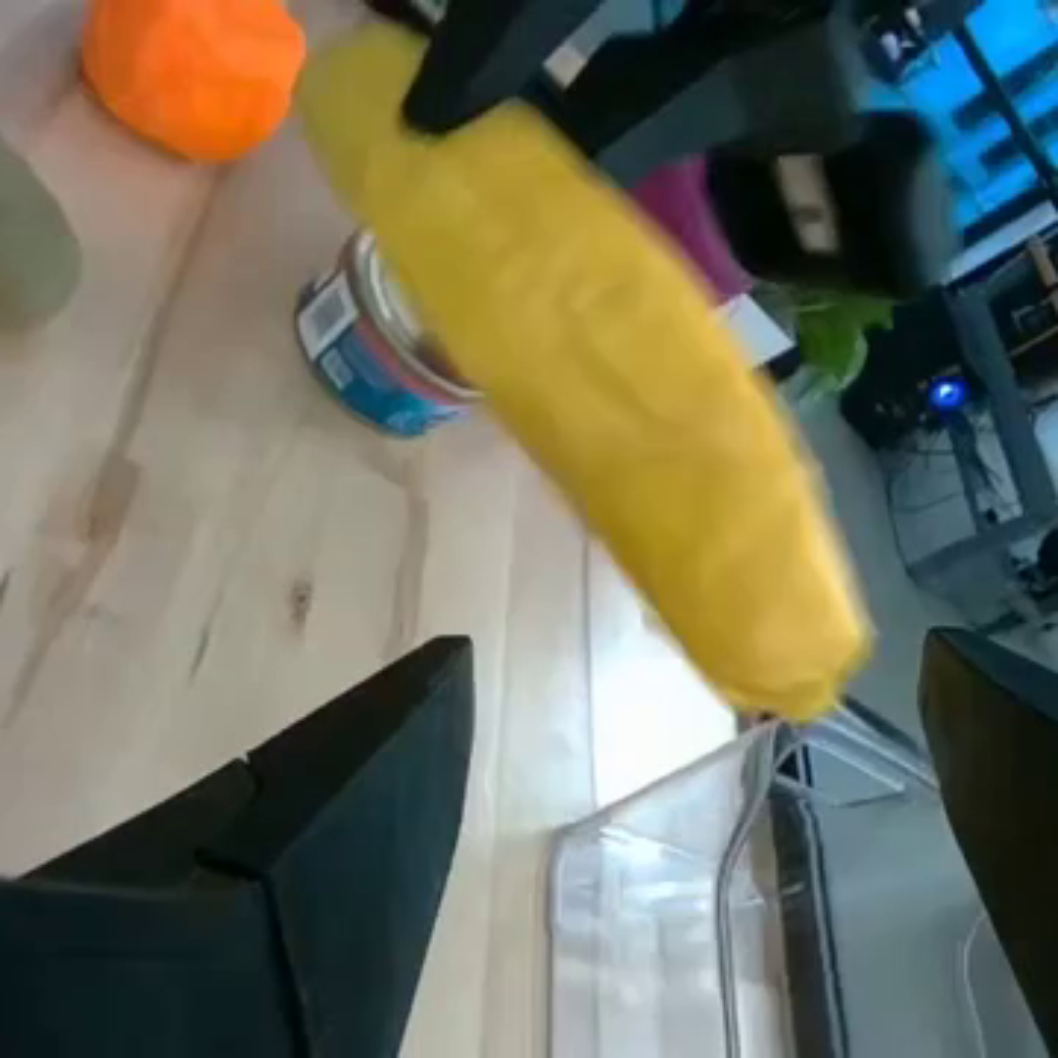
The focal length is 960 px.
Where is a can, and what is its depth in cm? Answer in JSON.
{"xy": [377, 362], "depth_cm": 35.8}
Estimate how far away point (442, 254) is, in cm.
14.1
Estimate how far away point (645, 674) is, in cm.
45.6
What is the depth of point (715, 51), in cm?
18.6
